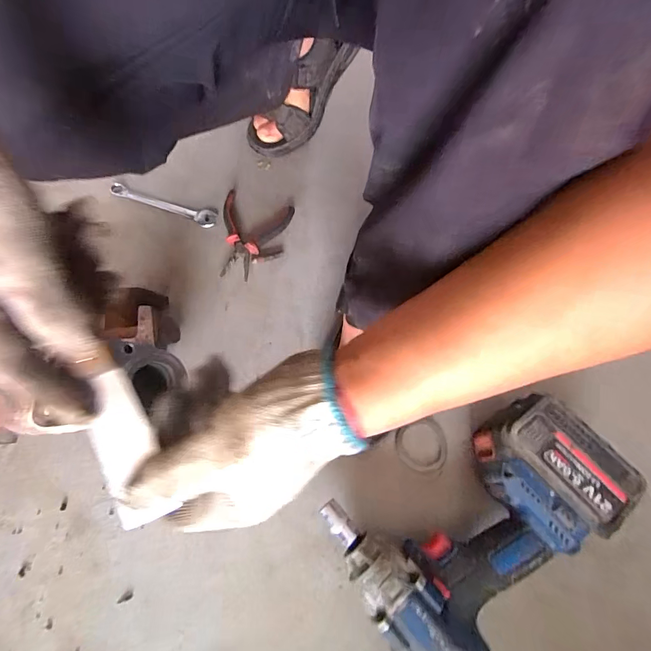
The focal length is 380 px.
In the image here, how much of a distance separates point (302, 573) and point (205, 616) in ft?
0.33

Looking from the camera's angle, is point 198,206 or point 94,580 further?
point 198,206

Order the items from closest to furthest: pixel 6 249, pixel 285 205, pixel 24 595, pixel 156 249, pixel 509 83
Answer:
pixel 509 83
pixel 6 249
pixel 24 595
pixel 156 249
pixel 285 205

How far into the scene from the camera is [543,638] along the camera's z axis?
38.6cm

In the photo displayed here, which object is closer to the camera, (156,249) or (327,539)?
(327,539)

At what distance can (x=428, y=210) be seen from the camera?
7.93 inches

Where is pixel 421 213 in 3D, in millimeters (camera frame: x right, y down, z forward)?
(50, -61, 205)

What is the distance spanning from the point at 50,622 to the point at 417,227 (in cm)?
48.7

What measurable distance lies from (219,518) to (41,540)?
0.31 m

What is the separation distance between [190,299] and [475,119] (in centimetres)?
41.6

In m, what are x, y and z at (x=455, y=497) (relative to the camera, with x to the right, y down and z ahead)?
(0.133, 0.180, 0.424)

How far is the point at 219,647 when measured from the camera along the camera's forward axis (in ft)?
1.18

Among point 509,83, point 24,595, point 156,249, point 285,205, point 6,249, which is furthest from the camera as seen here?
point 285,205

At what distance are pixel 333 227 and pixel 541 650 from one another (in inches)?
20.36

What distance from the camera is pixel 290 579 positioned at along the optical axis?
0.39 metres

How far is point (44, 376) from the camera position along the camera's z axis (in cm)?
18.5

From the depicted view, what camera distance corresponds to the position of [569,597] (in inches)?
15.58

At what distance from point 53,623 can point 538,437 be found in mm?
498

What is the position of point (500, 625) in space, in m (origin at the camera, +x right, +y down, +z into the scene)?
(0.162, 0.282, 0.390)

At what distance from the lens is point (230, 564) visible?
1.267 ft

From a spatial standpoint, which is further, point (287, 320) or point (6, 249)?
point (287, 320)

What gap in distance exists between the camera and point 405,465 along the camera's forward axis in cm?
44.2

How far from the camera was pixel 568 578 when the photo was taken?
1.306 feet
